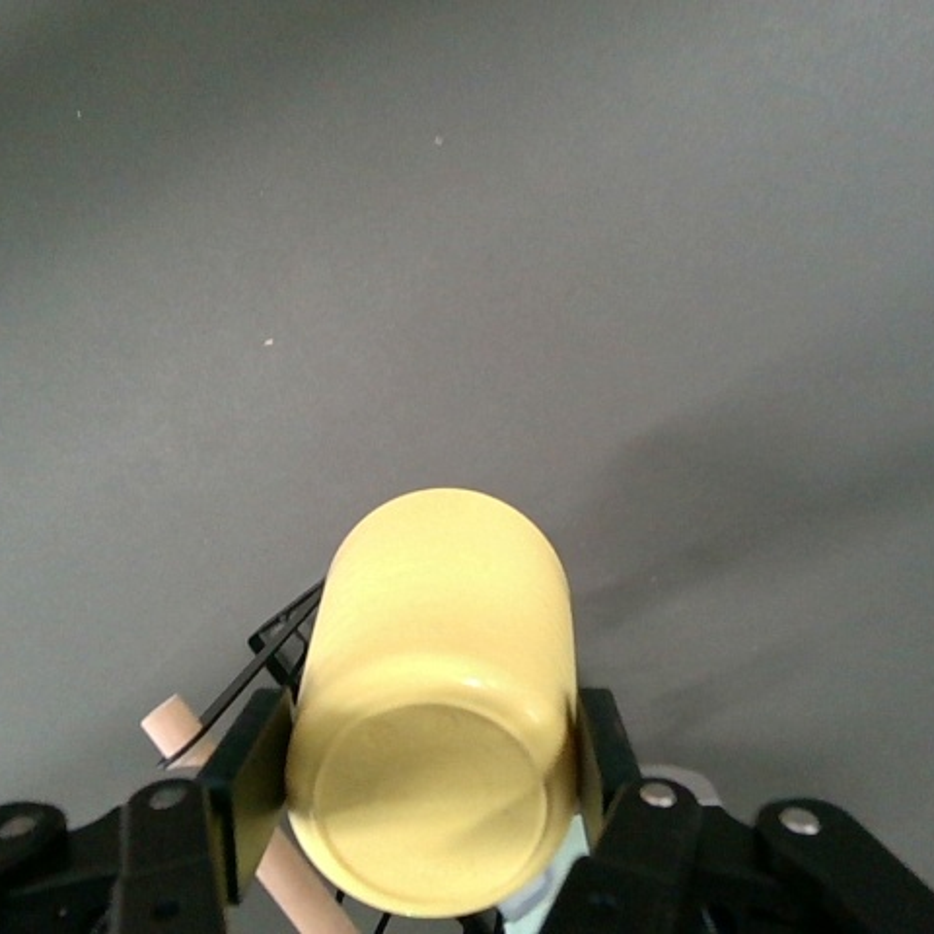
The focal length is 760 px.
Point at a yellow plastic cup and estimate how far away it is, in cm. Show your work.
Pixel: (432, 783)
Edges: (300, 702), (574, 702)
Size in pixels = 574 - 300 = 274 px
Physical size ≈ 5.3 cm
Depth = focal length · physical size / size in pixels = 760 · 5.3 / 274 = 14.7 cm
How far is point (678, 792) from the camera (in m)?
0.113
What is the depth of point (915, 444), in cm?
35.8
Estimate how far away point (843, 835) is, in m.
0.101
